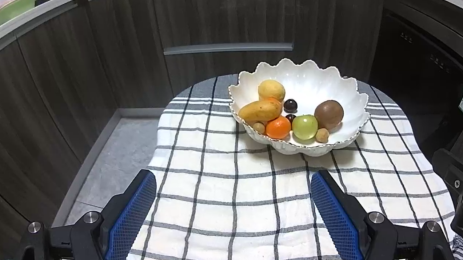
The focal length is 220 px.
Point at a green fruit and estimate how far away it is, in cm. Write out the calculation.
Position in the image: (305, 126)
Edges: (292, 127), (318, 127)
Apparent size = 318 - 292 = 26 px
Real size ≈ 4.6 cm
Depth = focal length · real size / apparent size = 220 · 4.6 / 26 = 38.9 cm
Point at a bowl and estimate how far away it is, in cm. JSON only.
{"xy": [307, 84], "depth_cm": 51.3}
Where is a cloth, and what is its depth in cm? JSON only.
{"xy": [232, 252], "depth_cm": 25.2}
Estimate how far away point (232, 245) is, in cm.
26.1
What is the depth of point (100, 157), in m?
1.024
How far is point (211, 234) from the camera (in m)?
0.275
